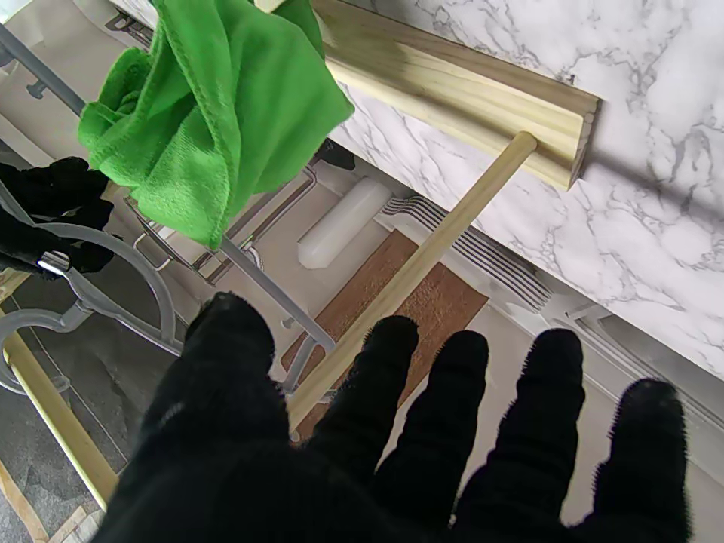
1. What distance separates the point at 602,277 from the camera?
38.2 cm.
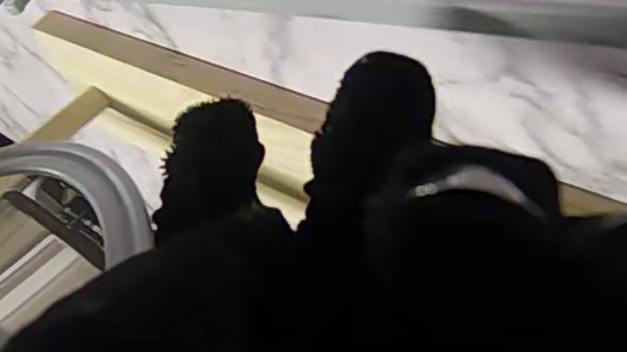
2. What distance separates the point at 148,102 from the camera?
29.9 cm.
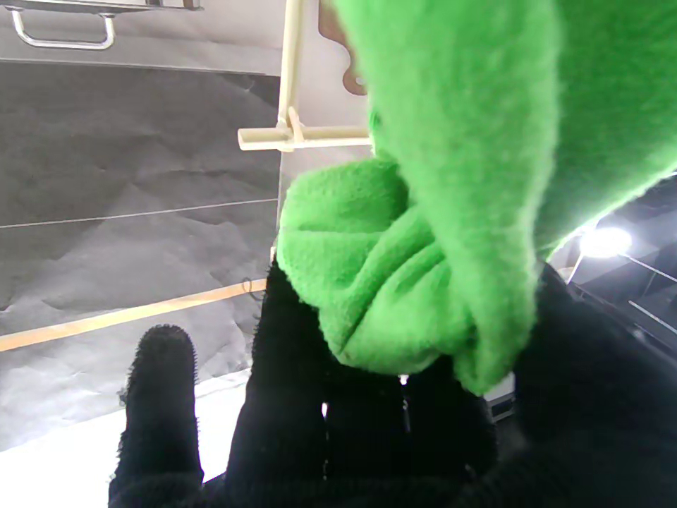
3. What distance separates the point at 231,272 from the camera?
61.1 cm.
